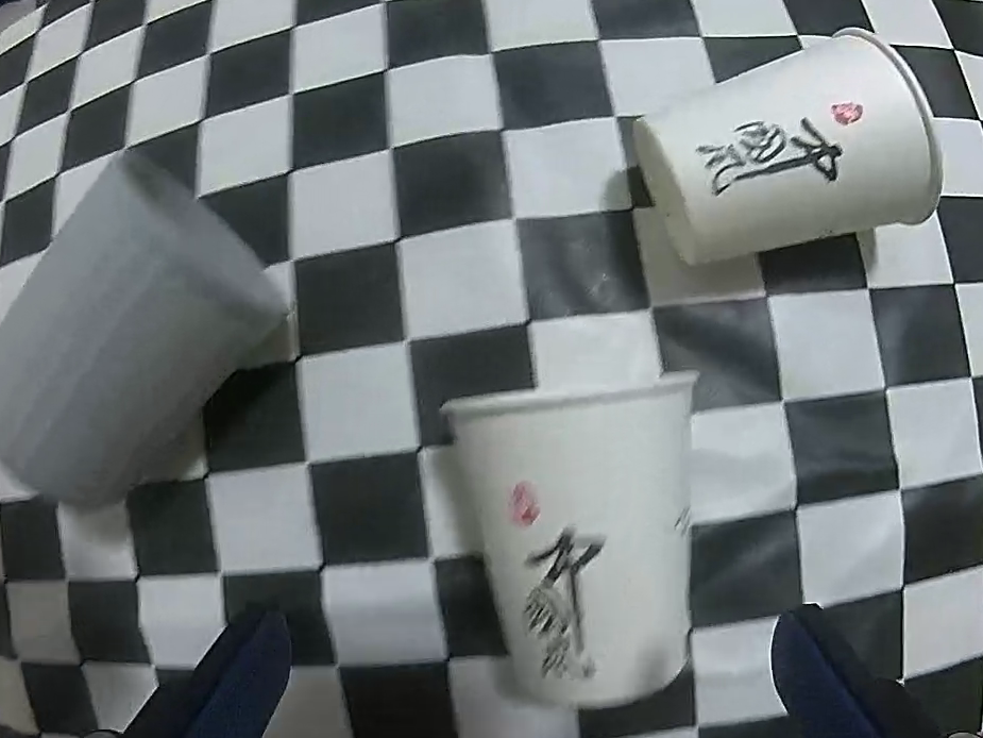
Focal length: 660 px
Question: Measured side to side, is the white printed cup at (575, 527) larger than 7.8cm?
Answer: No.

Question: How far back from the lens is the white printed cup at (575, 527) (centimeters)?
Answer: 16.4cm.

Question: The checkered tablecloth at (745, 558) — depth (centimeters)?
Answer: 22.6cm.

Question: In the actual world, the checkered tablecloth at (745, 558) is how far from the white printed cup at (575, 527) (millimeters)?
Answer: 93mm.

